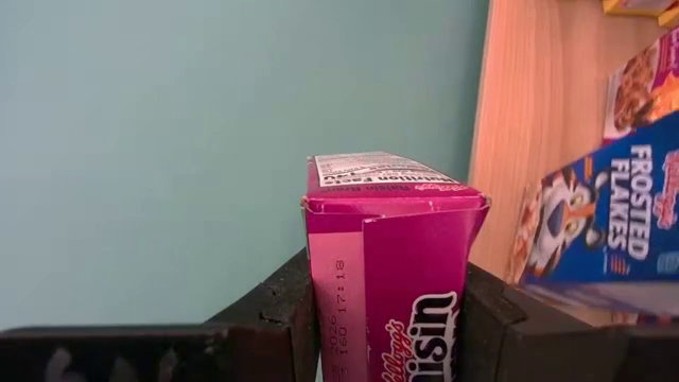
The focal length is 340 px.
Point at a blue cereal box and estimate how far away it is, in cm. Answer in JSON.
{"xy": [595, 258], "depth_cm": 15.3}
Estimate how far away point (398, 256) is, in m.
0.07
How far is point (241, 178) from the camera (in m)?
0.28
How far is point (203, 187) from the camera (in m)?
0.28
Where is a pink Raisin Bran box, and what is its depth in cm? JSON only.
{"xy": [395, 218], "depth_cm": 6.8}
